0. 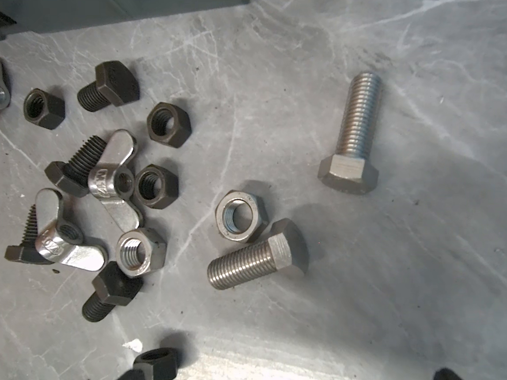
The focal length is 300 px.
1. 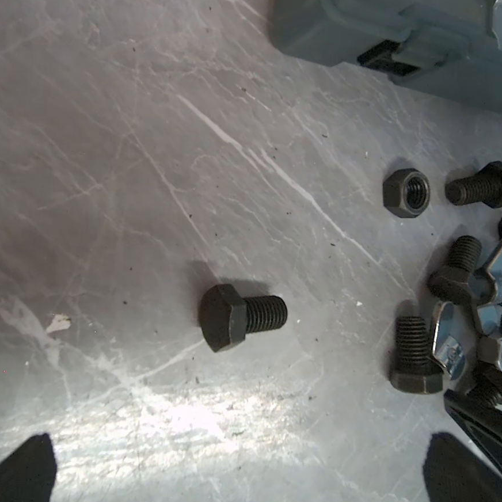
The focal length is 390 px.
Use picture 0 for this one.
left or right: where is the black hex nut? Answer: Left
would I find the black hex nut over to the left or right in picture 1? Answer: Right
